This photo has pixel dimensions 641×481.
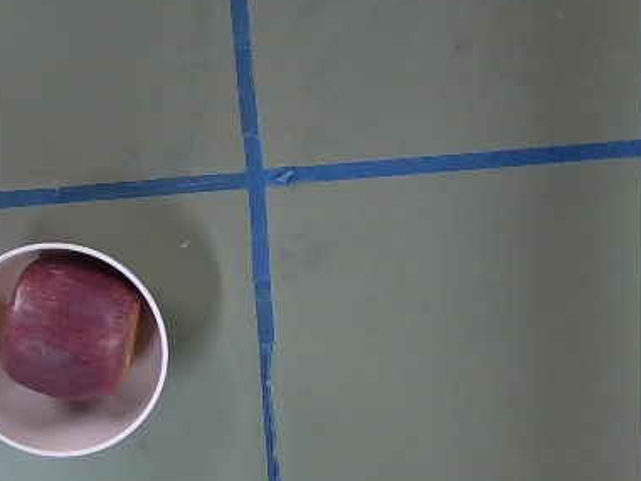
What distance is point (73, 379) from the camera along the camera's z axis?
1.329 feet

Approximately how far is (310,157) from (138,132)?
0.102 meters

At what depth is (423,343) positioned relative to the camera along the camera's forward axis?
0.484m

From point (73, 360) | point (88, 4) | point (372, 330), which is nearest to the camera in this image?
point (73, 360)

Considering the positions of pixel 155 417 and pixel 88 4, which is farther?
pixel 155 417

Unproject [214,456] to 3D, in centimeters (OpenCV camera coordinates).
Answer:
(-6.7, 13.6, 48.6)

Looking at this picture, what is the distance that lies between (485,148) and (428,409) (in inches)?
6.42

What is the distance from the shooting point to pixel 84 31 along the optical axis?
0.442 m

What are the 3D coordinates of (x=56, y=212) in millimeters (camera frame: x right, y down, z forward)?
(-158, -17, 457)

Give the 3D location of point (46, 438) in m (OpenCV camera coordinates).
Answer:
(-0.156, 0.113, 0.434)

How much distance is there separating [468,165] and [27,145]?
0.260m

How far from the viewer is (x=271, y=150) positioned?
0.460 m

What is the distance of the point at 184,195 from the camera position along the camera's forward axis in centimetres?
46.1

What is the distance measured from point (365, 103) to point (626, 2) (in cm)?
15.9

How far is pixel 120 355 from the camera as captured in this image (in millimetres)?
410

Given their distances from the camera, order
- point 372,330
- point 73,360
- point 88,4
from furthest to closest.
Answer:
1. point 372,330
2. point 88,4
3. point 73,360

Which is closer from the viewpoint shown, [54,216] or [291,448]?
[54,216]

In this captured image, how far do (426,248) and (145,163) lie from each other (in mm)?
175

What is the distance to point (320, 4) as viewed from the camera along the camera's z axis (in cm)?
45.1

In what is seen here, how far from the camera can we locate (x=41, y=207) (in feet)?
1.496

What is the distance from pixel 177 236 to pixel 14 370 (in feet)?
0.398

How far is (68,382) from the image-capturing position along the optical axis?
0.406 meters
